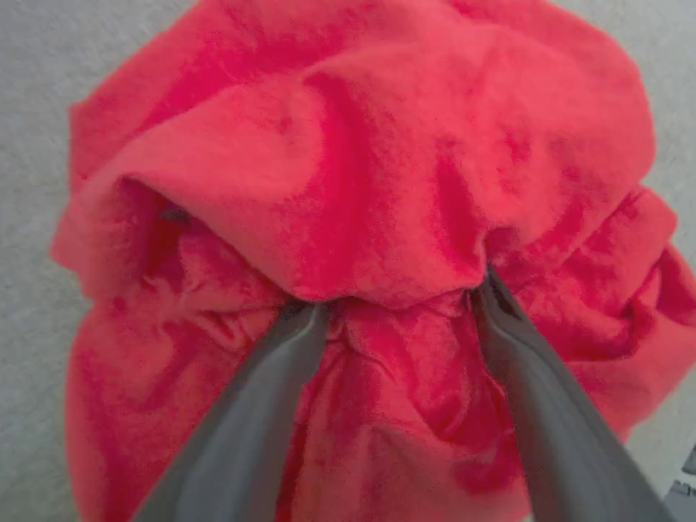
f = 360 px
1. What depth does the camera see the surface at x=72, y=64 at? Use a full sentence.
Measured from the camera, the surface at x=72, y=64 is 130 millimetres away.
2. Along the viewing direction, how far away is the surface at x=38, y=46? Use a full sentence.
From the viewpoint of this photo, the surface at x=38, y=46 is 130 millimetres away.
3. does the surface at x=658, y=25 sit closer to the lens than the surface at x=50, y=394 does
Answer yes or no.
no
